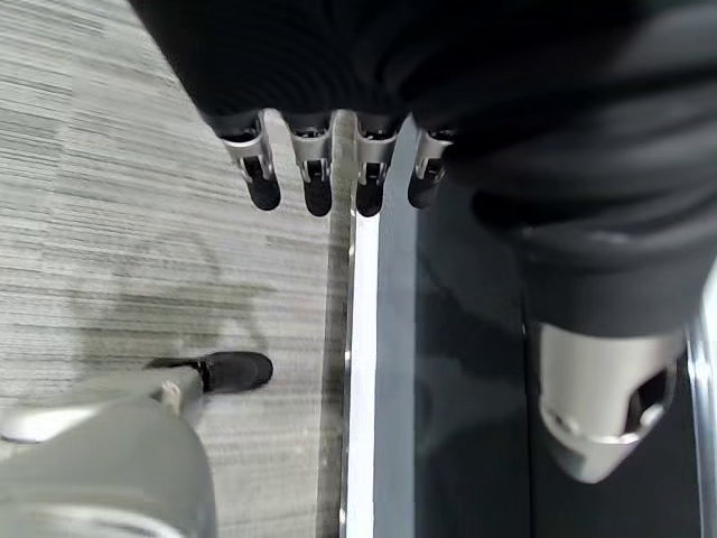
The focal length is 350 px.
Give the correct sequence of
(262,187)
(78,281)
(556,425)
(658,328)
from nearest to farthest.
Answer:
(658,328), (556,425), (262,187), (78,281)

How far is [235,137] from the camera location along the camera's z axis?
11.9cm

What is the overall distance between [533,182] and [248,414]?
24.09 inches

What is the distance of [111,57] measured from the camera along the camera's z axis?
1.858ft

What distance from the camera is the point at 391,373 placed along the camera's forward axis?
0.517m

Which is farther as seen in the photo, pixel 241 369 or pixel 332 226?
pixel 332 226

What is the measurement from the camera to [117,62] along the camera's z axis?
0.569m

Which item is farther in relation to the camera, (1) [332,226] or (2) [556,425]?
(1) [332,226]

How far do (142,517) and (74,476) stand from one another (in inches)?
1.54

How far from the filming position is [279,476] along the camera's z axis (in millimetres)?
591

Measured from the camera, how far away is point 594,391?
0.082 meters

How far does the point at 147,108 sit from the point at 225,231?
0.235 m

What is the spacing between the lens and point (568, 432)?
0.093 m

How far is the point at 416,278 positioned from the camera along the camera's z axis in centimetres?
55.1

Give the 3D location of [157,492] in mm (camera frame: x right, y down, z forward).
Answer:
(-77, 76, 130)

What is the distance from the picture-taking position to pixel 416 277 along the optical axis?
551mm

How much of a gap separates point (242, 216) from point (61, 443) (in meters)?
0.500

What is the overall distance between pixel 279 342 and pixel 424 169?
53.2 centimetres

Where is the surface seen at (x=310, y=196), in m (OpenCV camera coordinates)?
(-0.033, -0.057, 0.214)

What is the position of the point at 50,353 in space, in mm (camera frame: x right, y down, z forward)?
(-449, 92, 499)

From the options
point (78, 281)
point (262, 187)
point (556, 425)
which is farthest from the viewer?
point (78, 281)

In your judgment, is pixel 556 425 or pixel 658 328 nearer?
pixel 658 328

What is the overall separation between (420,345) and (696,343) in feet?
1.141
